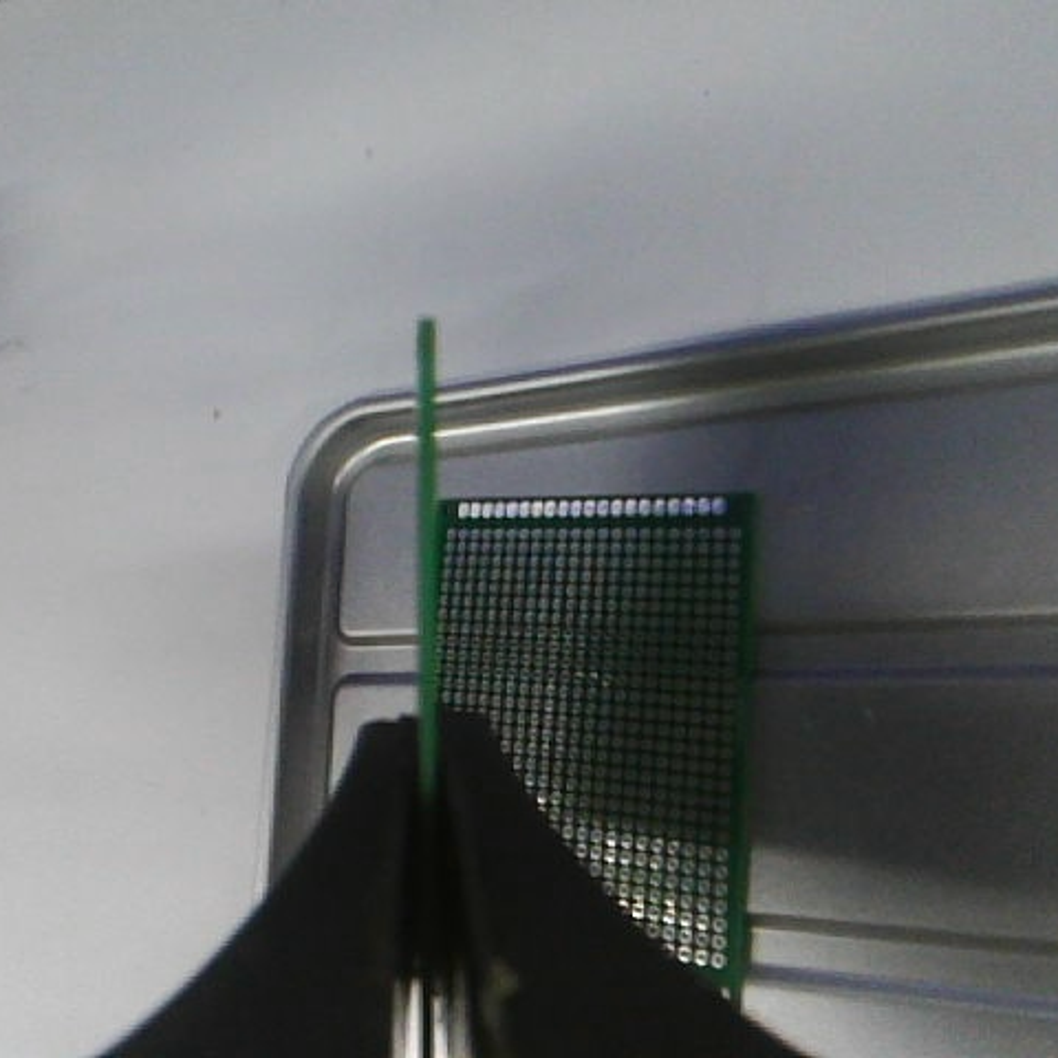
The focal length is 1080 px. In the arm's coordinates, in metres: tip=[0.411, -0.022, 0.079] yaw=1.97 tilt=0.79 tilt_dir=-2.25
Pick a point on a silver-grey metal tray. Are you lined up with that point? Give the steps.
Silver-grey metal tray: pixel (924, 452)
Where the gripper would land if it went straight down: (627, 818)
Offset right in the picture ~ 0.053 m
Offset up in the picture ~ 0.054 m
Picture right, in the arm's axes = (cos(yaw), sin(yaw)) = (cos(1.97), sin(1.97)) = (-0.389, 0.921)
Picture up, in the arm's axes = (-sin(yaw), cos(yaw)) = (-0.921, -0.389)
Move = offset right * picture right + offset up * picture up = 0.053 * (-0.389, 0.921) + 0.054 * (-0.921, -0.389) = (-0.070, 0.028) m
New position = tip + move = (0.411, -0.022) + (-0.070, 0.028) = (0.341, 0.006) m
Length of the move = sqrt((-0.070)**2 + 0.028**2) = 0.075 m
Lined up (within 0.02 m)? 0.075 >= 0.02, so no
